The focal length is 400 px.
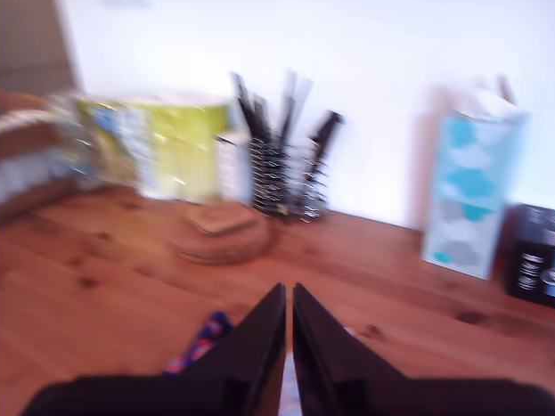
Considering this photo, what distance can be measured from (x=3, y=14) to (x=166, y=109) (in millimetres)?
1597

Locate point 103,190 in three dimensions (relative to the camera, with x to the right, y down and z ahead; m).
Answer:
(-0.416, -0.043, 0.975)

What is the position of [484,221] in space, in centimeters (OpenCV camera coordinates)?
(30.6, 2.0, 59.6)

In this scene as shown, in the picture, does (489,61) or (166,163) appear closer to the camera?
(489,61)

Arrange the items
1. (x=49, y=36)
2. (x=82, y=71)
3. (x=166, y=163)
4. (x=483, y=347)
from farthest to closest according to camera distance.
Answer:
(x=49, y=36)
(x=82, y=71)
(x=166, y=163)
(x=483, y=347)

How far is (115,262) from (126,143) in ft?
0.970

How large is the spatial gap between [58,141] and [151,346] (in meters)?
0.641

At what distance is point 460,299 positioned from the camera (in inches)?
23.14

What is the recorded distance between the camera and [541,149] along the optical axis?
0.627 meters

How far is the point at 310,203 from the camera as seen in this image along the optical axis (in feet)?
2.705

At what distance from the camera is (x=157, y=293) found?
2.014 ft

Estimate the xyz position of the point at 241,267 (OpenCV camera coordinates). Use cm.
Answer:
(-5.9, 10.0, 67.1)

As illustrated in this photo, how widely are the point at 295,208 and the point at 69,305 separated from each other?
0.434m

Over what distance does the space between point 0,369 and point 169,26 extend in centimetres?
72.2

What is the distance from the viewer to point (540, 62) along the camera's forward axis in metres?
0.584

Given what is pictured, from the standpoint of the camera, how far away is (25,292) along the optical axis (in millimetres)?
622

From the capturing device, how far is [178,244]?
0.690 metres

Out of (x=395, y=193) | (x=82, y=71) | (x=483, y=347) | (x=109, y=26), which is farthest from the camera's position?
(x=82, y=71)

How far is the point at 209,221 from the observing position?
0.717 meters

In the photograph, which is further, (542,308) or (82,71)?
(82,71)

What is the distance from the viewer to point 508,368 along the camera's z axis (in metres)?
0.472

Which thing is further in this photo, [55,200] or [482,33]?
[55,200]

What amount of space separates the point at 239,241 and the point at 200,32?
18.43 inches
